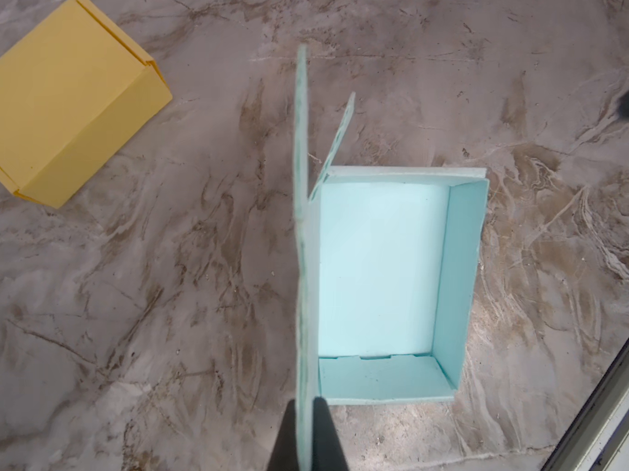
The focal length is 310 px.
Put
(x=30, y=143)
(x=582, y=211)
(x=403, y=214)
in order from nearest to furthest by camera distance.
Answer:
(x=403, y=214) < (x=30, y=143) < (x=582, y=211)

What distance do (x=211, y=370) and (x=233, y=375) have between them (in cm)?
1.9

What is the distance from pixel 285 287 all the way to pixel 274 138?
5.30 inches

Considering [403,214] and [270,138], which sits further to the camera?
[270,138]

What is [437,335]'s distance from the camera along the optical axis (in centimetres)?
24.5

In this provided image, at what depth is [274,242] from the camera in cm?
28.2

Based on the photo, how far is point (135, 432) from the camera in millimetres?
250

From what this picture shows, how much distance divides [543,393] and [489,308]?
0.076 m

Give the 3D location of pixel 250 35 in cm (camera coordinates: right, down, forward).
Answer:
(-6.7, -19.3, 32.2)

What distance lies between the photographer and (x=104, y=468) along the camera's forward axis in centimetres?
24.5

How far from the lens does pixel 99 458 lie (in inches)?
9.68

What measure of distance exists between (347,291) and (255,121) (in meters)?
0.180

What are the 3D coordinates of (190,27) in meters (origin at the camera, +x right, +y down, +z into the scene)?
(-0.129, -0.202, 0.323)

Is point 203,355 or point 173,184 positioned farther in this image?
point 173,184

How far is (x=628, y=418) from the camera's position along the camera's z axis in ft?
0.858

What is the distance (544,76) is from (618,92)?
2.84 inches

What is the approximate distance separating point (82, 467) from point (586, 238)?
47.5cm

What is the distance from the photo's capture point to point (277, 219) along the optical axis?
286 mm

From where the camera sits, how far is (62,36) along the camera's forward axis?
269mm

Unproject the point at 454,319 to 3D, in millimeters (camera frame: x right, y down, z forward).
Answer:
(104, 58, 230)

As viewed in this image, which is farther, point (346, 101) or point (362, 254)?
point (346, 101)

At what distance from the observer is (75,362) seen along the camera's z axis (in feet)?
0.851

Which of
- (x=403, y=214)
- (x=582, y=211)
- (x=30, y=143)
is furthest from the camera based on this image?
(x=582, y=211)
